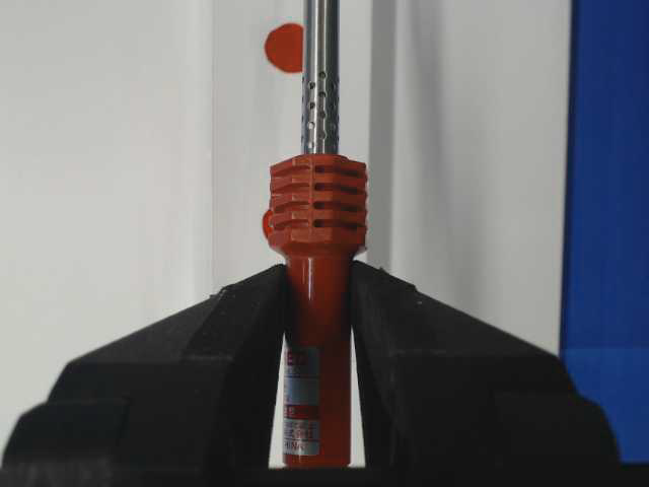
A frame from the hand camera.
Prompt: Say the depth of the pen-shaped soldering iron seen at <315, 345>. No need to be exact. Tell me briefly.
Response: The pen-shaped soldering iron seen at <315, 345> sits about 151 millimetres away.

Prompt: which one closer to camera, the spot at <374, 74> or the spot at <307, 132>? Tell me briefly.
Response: The spot at <307, 132> is in front.

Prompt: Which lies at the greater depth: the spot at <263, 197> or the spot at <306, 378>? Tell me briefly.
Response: The spot at <263, 197> is the more distant one.

